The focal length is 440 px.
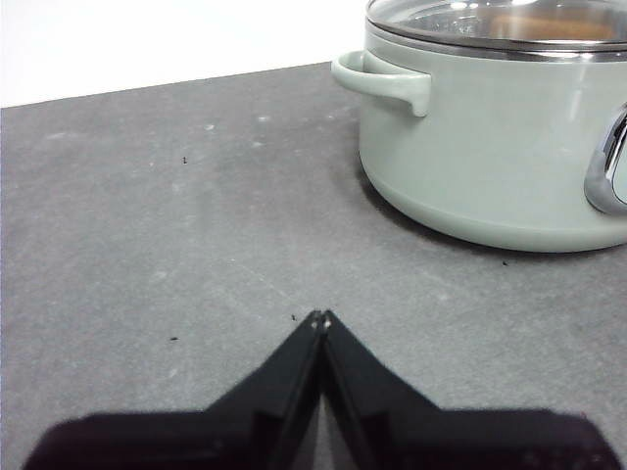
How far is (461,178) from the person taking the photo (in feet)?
0.886

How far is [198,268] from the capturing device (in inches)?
12.76

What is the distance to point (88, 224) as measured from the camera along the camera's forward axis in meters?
0.384

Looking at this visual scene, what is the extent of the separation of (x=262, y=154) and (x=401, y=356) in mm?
291

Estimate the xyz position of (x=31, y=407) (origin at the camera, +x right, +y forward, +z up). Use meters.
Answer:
(-0.155, 0.240, -0.093)

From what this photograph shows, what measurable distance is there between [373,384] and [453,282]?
0.218m

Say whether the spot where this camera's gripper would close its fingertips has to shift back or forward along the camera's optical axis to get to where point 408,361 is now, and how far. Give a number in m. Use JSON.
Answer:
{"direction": "forward", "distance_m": 0.113}

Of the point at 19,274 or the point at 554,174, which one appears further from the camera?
the point at 19,274

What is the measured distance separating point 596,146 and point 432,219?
10.3 cm

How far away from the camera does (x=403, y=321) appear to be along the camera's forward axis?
10.58 inches

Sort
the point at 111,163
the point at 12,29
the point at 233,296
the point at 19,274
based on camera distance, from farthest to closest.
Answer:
the point at 12,29 > the point at 111,163 > the point at 19,274 > the point at 233,296

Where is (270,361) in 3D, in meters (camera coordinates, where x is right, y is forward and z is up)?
(-0.011, 0.098, -0.028)

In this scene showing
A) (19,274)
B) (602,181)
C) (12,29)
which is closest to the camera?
(602,181)

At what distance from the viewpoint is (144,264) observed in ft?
1.092

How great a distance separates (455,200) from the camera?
28.0 cm

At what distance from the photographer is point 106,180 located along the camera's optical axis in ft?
1.476

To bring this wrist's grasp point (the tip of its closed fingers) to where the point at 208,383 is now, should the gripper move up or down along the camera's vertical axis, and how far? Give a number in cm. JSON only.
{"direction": "down", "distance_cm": 5.4}

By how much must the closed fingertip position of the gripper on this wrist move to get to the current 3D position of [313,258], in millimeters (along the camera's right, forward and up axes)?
(-5, 192, 11)

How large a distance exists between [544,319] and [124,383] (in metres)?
0.242

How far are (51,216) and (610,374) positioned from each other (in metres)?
0.434

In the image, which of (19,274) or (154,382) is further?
(19,274)

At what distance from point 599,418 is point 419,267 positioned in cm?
13.1

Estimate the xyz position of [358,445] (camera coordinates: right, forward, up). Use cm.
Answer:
(0.6, 7.7, -3.6)

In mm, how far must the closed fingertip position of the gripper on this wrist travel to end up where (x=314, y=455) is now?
108

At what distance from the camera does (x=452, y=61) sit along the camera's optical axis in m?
0.238

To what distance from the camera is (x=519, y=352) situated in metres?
0.245

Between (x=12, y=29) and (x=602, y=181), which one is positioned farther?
(x=12, y=29)
